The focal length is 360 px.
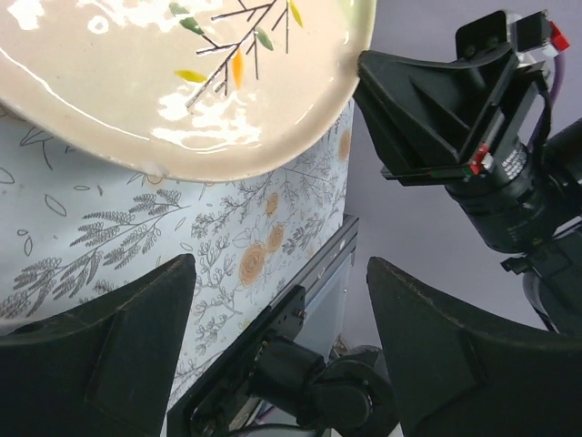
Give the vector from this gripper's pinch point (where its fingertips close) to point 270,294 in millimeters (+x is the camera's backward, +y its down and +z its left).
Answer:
(-215, 56, 12)

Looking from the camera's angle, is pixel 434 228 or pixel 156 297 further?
pixel 434 228

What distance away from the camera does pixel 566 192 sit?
25.6 cm

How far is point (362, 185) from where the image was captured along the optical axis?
544 mm

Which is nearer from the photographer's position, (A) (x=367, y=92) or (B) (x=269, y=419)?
(A) (x=367, y=92)

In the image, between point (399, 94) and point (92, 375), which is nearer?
point (92, 375)

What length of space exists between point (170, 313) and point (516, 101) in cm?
23.5

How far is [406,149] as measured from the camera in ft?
0.727

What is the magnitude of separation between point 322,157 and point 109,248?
0.877 ft

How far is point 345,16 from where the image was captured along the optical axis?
18.9 centimetres

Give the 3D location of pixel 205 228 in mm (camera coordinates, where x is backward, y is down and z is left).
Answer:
(-247, 5, 54)

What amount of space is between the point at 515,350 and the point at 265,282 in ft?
0.990

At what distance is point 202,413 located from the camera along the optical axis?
11.47 inches

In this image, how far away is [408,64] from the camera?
0.656ft

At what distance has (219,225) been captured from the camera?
0.260m

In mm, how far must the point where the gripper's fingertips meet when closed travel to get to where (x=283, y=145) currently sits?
55

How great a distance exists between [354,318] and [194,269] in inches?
21.91

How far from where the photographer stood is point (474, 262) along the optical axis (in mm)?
518

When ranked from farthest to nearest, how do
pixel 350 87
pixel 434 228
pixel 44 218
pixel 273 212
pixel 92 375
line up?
pixel 434 228, pixel 273 212, pixel 350 87, pixel 44 218, pixel 92 375

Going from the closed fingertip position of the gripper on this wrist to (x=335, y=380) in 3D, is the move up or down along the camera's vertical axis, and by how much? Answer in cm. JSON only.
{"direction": "down", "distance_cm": 11.6}

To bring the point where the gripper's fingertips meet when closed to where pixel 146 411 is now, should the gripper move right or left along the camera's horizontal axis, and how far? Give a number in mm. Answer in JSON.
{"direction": "left", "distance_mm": 37}

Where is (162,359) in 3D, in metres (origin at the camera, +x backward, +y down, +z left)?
(-0.112, 0.043, 0.038)

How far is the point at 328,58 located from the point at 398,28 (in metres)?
0.311

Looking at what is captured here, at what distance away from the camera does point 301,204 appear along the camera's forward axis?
1.244 feet

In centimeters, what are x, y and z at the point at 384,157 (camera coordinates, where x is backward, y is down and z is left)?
(-23.8, -4.3, -6.7)

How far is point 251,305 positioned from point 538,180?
251 mm

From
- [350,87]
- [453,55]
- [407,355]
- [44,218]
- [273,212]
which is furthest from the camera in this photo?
[453,55]
